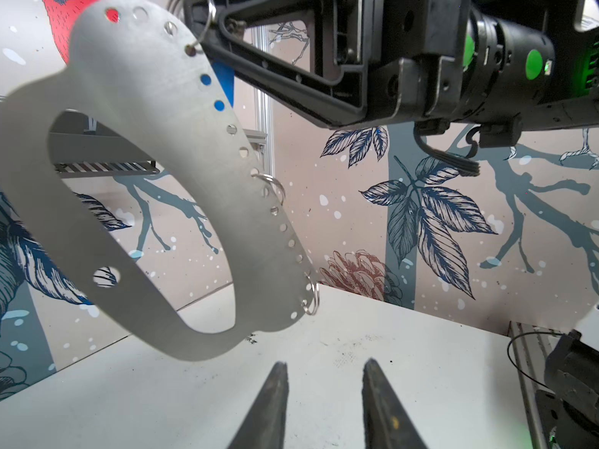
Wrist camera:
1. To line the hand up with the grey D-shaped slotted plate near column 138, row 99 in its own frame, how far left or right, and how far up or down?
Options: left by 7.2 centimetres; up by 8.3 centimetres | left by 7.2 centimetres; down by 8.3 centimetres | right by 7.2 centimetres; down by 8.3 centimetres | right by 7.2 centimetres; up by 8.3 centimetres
left by 7.2 centimetres; up by 8.3 centimetres
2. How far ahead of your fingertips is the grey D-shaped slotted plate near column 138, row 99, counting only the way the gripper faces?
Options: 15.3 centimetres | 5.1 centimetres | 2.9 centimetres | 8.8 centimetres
5.1 centimetres
